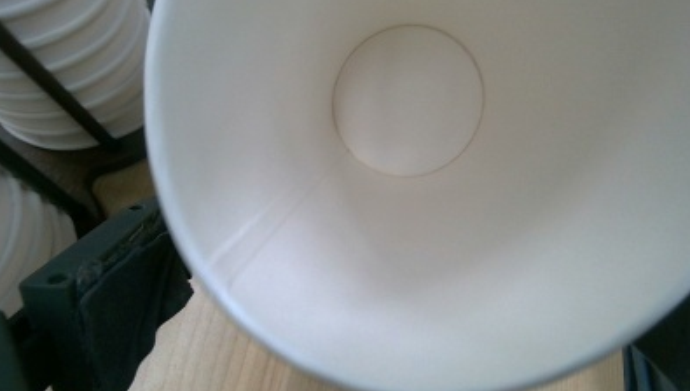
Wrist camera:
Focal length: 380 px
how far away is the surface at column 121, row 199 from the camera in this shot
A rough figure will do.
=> Its depth is about 20 centimetres.
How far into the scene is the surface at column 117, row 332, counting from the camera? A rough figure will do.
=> I'd say 6 centimetres.
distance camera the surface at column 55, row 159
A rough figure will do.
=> 19 centimetres.
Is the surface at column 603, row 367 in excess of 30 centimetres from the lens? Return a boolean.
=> false
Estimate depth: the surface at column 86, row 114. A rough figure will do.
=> Depth: 16 centimetres.
